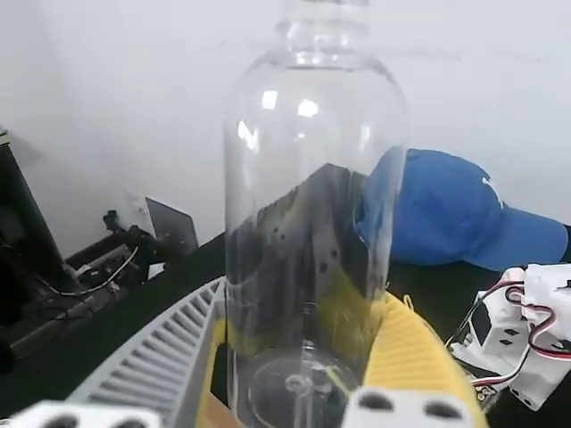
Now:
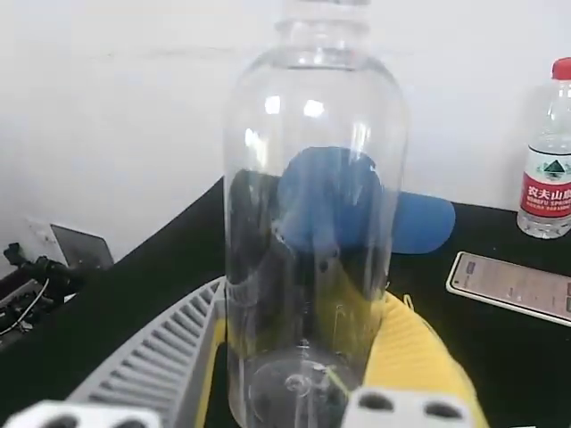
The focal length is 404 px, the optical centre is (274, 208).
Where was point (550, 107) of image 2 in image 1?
out of view
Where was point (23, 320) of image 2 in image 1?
[112, 280]
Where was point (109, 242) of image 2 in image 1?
[194, 220]
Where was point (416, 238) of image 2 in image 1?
[517, 257]
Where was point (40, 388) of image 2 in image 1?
hidden
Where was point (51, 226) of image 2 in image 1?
[146, 198]
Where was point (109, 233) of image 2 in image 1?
[194, 212]
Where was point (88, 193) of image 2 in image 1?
[182, 173]
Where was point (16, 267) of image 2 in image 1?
[111, 232]
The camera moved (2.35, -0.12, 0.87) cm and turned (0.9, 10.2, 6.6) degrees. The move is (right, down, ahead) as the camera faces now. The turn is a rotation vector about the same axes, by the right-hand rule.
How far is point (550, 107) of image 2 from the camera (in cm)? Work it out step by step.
Same point in image 1: out of view, so can't triangulate
Depth ≈ 47.8 cm
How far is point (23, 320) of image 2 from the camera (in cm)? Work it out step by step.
Same point in image 1: (112, 280)
Lens distortion: small
Corrected for the turn = (112, 280) rotated by (-0.9, -10.2, -6.6) degrees = (32, 318)
Disparity in x = 32 - 23 = 9 px, too small to triangulate
Depth ≈ 133.1 cm
